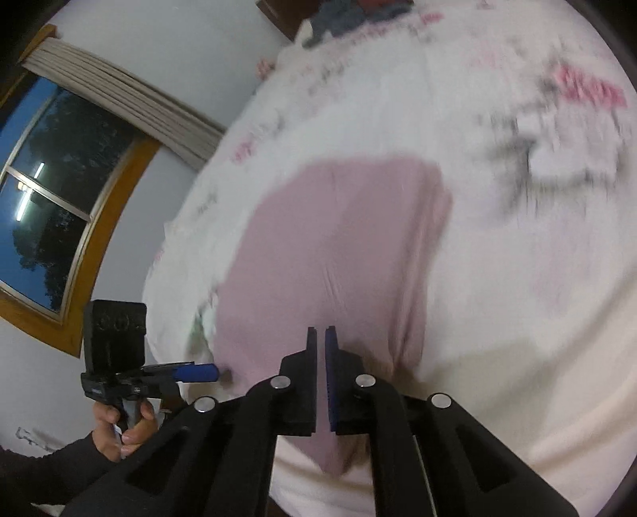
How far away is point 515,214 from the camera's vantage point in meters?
0.152

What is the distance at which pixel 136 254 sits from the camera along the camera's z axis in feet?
3.702

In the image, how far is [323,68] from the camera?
634 millimetres

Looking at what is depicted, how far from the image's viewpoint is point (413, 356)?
16.4cm

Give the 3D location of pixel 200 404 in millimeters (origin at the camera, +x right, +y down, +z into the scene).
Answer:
(-38, 43, 63)

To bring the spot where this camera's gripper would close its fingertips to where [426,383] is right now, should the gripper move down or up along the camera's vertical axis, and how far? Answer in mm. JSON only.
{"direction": "down", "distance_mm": 47}

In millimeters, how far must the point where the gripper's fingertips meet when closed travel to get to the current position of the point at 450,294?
108

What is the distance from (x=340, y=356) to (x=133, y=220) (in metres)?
1.517

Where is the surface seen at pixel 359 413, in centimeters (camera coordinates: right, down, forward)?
(1.3, 4.5, 6.7)

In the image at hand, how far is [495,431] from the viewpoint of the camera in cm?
10.6

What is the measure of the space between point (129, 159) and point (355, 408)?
5.437 ft

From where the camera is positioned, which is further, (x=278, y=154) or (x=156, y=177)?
(x=156, y=177)

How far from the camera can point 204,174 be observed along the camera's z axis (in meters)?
0.879

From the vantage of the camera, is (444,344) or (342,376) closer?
(342,376)

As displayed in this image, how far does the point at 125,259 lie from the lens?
1.080 m

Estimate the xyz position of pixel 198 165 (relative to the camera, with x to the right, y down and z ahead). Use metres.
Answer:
(-0.749, -0.662, 1.286)

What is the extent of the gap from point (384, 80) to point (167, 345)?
78.9cm

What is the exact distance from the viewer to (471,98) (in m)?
0.223

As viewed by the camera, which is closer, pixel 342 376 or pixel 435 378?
pixel 342 376

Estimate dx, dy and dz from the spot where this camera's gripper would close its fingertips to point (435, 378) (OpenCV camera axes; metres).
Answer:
(0.085, 0.042, 0.023)

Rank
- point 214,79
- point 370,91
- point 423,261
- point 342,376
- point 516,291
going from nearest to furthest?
1. point 342,376
2. point 516,291
3. point 423,261
4. point 370,91
5. point 214,79

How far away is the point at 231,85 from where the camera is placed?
1.355 m

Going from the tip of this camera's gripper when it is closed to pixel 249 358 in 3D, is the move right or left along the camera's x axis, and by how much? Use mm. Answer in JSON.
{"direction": "left", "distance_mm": 70}

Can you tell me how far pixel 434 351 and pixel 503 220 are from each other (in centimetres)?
12.4

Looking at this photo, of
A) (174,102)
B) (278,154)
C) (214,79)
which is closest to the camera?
(278,154)

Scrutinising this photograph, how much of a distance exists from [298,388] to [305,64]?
3.864 feet

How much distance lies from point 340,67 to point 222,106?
1216 mm
